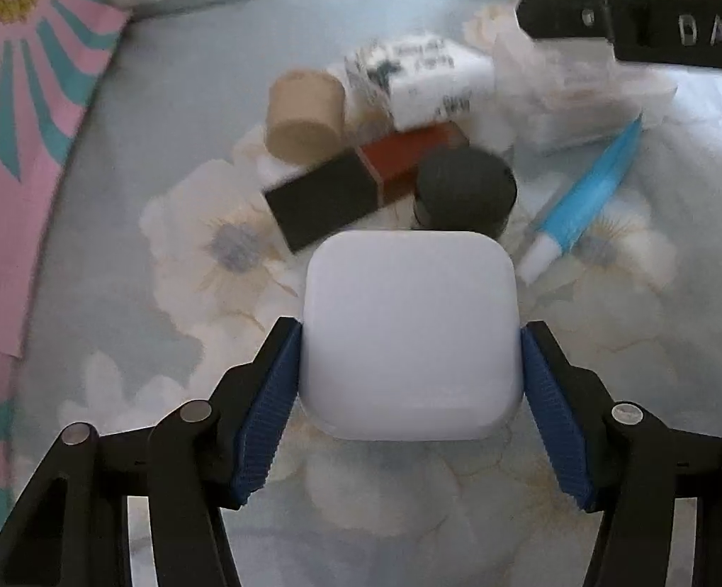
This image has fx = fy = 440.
distance from camera to the beige cylinder (meters)? Answer "absent" if you can't see it.

0.179

how far between point (x=297, y=455) and the blue tube at (x=589, y=192)
(in meters)
Answer "absent" if you can't see it.

0.155

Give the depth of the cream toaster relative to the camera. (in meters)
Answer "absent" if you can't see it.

absent

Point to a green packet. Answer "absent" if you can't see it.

absent

